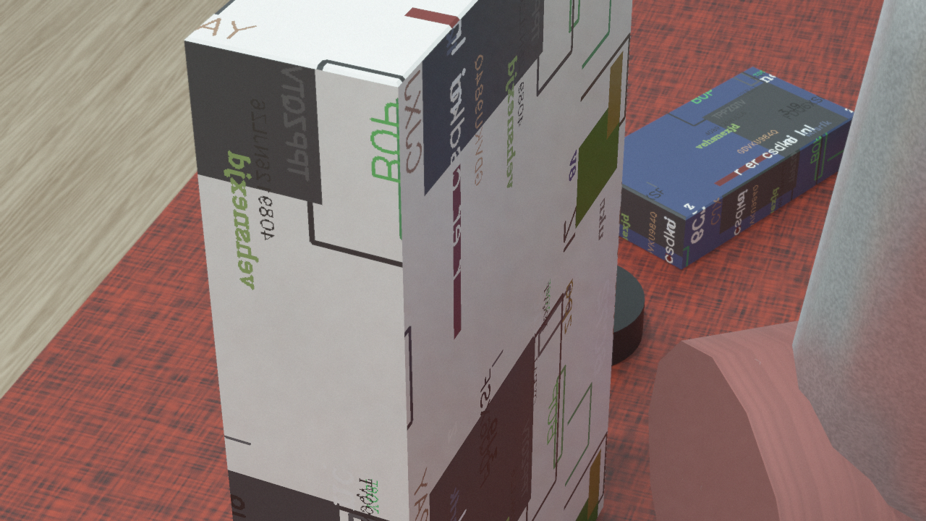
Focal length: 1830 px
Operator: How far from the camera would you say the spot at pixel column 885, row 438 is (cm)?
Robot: 42.2 centimeters.
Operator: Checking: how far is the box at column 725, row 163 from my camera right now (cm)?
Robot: 90.6 centimeters.
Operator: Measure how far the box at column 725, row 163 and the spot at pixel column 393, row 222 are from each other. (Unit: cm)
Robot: 46.5 centimeters.
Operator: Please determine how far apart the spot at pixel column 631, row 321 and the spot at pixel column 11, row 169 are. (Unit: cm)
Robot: 186.1 centimeters.
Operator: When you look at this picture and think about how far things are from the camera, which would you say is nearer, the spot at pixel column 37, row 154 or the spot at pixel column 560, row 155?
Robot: The spot at pixel column 560, row 155.
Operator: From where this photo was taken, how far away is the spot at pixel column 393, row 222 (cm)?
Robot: 46.7 centimeters.
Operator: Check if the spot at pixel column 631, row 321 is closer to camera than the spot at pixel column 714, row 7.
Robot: Yep.
